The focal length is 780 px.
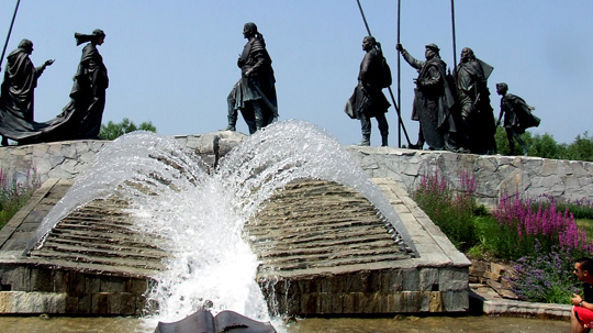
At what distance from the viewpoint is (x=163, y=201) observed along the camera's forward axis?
11.4m

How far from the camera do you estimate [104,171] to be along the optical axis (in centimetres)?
1216

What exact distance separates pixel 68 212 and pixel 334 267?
3.71m

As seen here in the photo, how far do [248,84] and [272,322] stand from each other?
10.2 metres

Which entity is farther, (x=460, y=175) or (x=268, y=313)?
(x=460, y=175)

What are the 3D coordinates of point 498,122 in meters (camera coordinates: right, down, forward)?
(4.69, -1.03, 18.50)

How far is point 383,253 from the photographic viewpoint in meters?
9.36

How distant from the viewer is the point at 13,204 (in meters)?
12.5

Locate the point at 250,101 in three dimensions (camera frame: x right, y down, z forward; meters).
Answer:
(-1.03, -1.46, 17.56)

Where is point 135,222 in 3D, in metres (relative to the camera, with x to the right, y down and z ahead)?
(-2.12, 0.74, 10.26)

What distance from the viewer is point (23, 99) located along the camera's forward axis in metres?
17.7

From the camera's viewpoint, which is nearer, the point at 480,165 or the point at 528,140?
the point at 480,165

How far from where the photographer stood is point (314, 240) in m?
9.73

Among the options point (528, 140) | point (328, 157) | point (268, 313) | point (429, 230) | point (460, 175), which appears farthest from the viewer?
point (528, 140)

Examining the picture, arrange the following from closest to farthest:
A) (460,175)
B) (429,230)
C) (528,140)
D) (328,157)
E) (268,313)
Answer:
1. (268,313)
2. (429,230)
3. (328,157)
4. (460,175)
5. (528,140)

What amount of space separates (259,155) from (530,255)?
528 centimetres

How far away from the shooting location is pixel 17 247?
29.4 ft

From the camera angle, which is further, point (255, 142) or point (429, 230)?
point (255, 142)

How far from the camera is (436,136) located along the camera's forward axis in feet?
56.7

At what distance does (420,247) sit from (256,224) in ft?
7.26

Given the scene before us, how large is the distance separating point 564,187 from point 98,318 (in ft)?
37.6

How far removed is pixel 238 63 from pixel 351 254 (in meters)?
9.30

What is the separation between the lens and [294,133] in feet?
42.2
